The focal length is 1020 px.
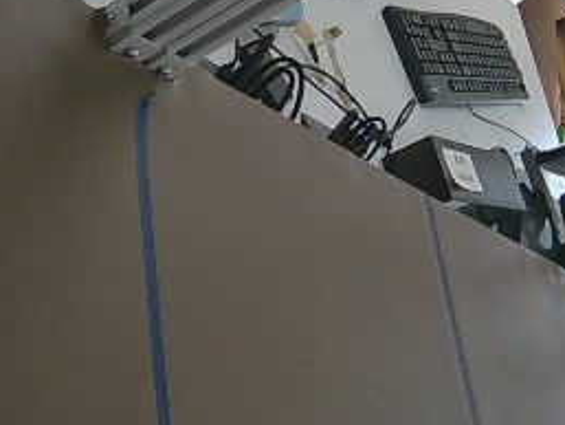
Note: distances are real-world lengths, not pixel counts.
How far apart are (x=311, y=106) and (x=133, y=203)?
49.2 centimetres

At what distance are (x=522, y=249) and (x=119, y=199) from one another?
642 millimetres

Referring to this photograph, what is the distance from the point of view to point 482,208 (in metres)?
1.230

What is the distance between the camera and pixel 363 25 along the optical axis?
130.1 cm

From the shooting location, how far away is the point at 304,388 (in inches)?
27.89

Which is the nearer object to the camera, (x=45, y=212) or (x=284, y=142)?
(x=45, y=212)

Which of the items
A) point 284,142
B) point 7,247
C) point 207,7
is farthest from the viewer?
point 284,142

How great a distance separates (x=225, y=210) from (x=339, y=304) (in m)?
0.135

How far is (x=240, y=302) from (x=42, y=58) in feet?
0.675

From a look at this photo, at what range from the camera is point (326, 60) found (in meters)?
1.168

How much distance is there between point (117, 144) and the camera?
0.641 metres

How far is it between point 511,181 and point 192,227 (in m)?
0.746

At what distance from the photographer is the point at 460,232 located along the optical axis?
3.375 feet

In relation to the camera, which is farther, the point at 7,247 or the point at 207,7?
the point at 207,7

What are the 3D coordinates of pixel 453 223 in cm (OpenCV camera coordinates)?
(17.1, 1.1, 102.3)

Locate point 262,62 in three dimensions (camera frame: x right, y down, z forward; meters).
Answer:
(-0.018, -0.135, 0.915)

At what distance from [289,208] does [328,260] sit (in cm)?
5.5

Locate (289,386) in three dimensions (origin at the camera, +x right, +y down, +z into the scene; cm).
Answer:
(0.4, 11.7, 69.4)

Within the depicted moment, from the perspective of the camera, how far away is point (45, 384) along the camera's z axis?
523mm

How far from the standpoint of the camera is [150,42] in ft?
2.179

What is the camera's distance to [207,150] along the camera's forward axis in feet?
2.366

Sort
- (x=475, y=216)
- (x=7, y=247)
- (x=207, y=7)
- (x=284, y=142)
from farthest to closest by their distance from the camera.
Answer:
(x=475, y=216) → (x=284, y=142) → (x=207, y=7) → (x=7, y=247)
